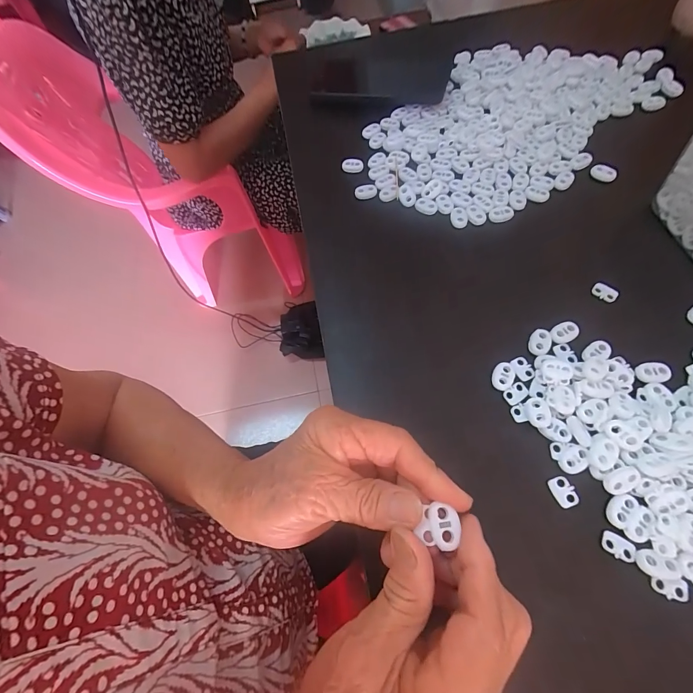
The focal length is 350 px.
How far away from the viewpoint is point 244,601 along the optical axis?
259mm

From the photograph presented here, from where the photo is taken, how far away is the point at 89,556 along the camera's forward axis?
182mm

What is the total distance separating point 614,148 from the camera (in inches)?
14.15

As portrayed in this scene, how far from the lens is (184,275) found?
1.136 meters

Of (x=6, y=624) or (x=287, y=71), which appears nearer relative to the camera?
(x=6, y=624)

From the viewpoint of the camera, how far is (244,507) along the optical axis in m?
0.187

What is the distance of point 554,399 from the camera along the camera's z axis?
0.253 m

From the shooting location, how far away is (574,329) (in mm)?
278

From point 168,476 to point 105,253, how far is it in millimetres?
1963

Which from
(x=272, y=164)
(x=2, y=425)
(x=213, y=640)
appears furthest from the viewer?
(x=272, y=164)

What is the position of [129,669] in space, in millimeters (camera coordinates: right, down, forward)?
(-107, 159, 173)

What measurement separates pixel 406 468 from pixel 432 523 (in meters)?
0.028

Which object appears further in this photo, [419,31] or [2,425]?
[419,31]

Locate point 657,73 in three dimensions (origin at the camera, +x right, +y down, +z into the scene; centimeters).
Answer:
(35.7, -31.3, 40.4)

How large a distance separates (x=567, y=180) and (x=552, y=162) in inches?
1.03

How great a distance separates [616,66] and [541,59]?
85 mm

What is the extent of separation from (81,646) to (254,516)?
90 mm

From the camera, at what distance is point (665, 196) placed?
1.014 ft

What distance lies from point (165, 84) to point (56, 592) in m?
0.738

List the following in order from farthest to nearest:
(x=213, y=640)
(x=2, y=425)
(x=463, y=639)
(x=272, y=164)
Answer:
(x=272, y=164), (x=213, y=640), (x=2, y=425), (x=463, y=639)

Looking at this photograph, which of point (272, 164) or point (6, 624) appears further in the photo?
point (272, 164)

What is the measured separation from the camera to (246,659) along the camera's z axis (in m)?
0.243

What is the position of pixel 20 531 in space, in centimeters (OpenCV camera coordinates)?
(-15.4, 8.8, 16.7)
